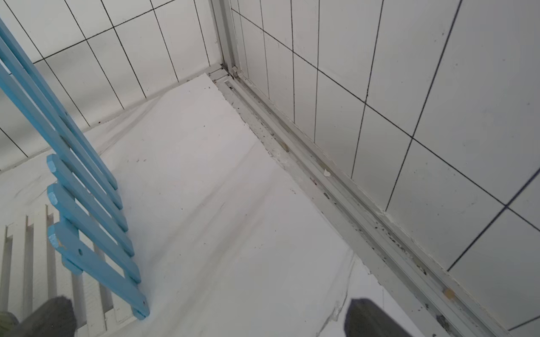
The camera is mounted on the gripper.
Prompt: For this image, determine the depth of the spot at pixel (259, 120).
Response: 19.5 in.

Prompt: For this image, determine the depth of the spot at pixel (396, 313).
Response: 11.9 in.

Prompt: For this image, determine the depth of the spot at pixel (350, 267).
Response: 12.9 in.

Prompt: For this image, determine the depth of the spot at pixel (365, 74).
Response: 12.3 in.

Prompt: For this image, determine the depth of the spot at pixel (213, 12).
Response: 20.6 in.

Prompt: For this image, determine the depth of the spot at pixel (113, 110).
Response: 21.4 in.

